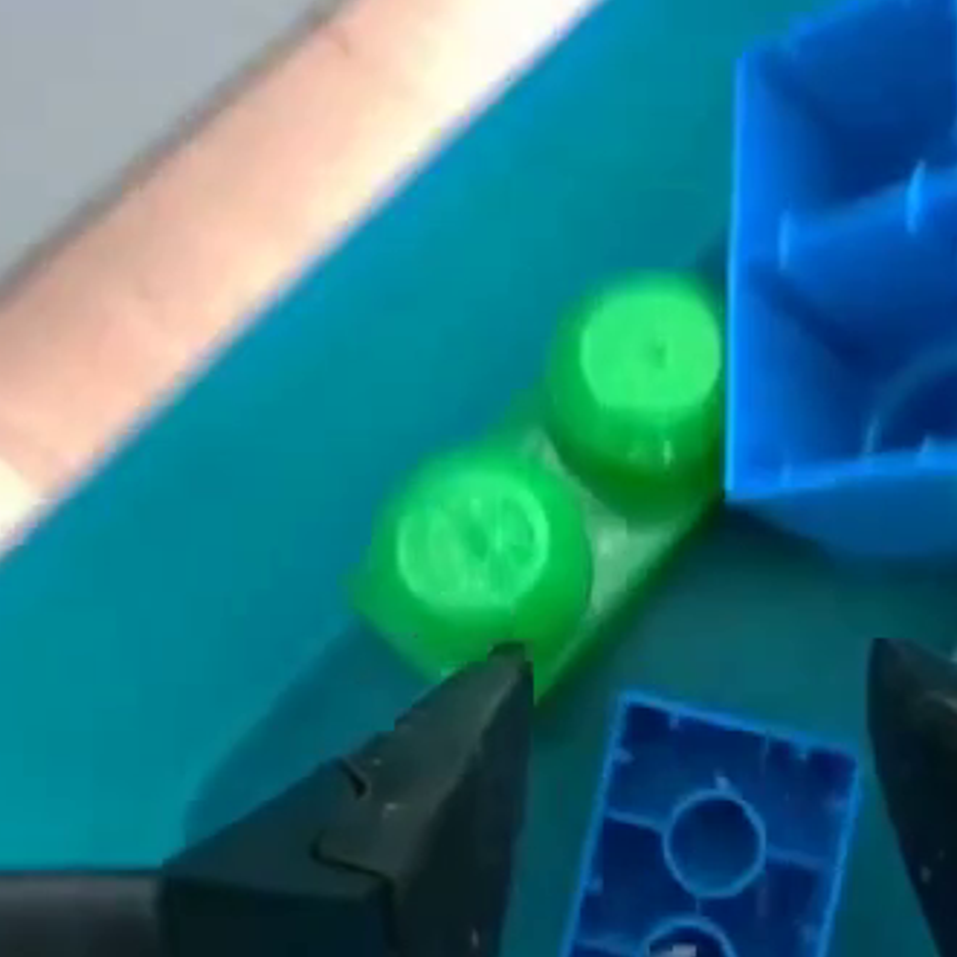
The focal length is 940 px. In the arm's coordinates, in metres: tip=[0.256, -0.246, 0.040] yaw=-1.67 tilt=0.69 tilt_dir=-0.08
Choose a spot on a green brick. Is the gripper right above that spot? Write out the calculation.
Green brick: at (535, 523)
Where the gripper would land: (687, 692)
Offset right in the picture ≈ -0.020 m
Offset up in the picture ≈ 0.019 m
Picture right, in the arm's axes = (cos(yaw), sin(yaw)) = (cos(-1.67), sin(-1.67)) = (-0.099, -0.995)
Picture up, in the arm's axes = (-sin(yaw), cos(yaw)) = (0.995, -0.099)
Move = offset right × picture right + offset up × picture up = -0.020 × (-0.099, -0.995) + 0.019 × (0.995, -0.099) = (0.021, 0.018) m
Goal = tip + move = (0.256, -0.246) + (0.021, 0.018) = (0.277, -0.228) m
Length of the move = √(0.021² + 0.018²) = 0.028 m
Lined up (within 0.02 m)? 0.028 ≥ 0.02, so no
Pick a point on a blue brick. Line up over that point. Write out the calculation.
Blue brick: at (903, 398)
Where the gripper would land: (687, 692)
Offset right in the picture ≈ 0.032 m
Offset up in the picture ≈ 0.042 m
Picture right, in the arm's axes = (cos(yaw), sin(yaw)) = (cos(-1.67), sin(-1.67)) = (-0.099, -0.995)
Picture up, in the arm's axes = (-sin(yaw), cos(yaw)) = (0.995, -0.099)
Move = offset right × picture right + offset up × picture up = 0.032 × (-0.099, -0.995) + 0.042 × (0.995, -0.099) = (0.039, -0.036) m
Goal = tip + move = (0.256, -0.246) + (0.039, -0.036) = (0.295, -0.282) m
Length of the move = √(0.039² + (-0.036)²) = 0.053 m
Lined up before moving (within 0.02 m)? 0.053 ≥ 0.02, so no
